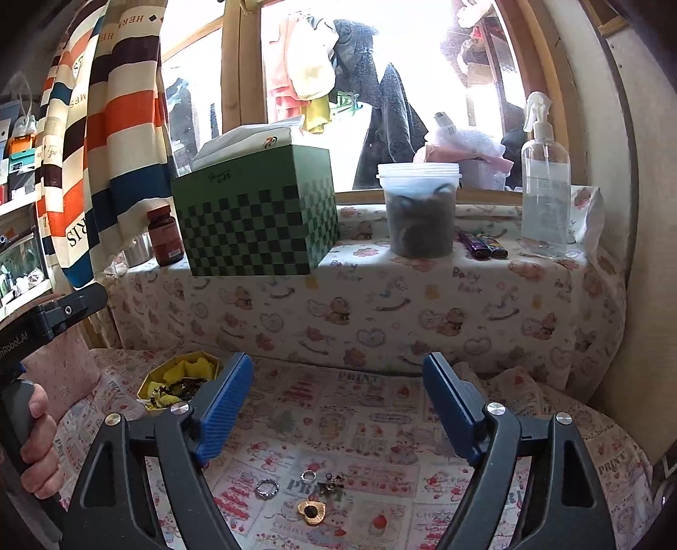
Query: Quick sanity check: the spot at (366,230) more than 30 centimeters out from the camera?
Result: Yes.
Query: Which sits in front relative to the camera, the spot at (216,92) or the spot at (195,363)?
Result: spot at (195,363)
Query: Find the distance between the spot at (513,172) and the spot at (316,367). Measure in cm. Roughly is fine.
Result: 52
